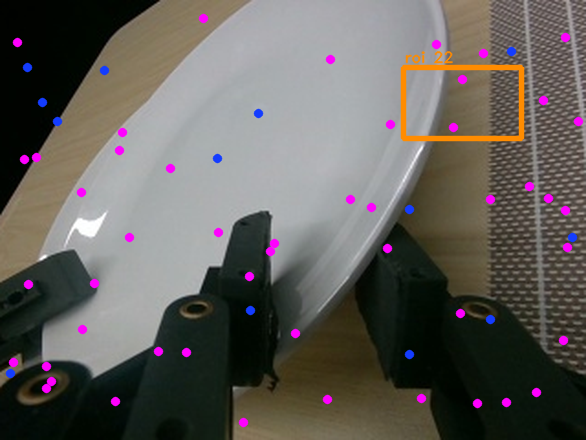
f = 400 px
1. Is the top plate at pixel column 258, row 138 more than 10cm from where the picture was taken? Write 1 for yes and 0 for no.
1
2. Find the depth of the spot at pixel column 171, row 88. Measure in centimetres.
around 23.5cm
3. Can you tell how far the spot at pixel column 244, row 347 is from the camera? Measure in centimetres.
around 7.2cm
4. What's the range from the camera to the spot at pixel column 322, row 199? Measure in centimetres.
around 12.9cm
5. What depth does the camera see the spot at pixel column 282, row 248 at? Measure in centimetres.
around 12.7cm
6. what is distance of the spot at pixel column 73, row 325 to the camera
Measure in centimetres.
around 17.3cm
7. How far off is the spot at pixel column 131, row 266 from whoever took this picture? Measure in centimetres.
around 18.8cm
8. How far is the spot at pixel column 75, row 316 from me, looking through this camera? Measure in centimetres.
around 17.7cm
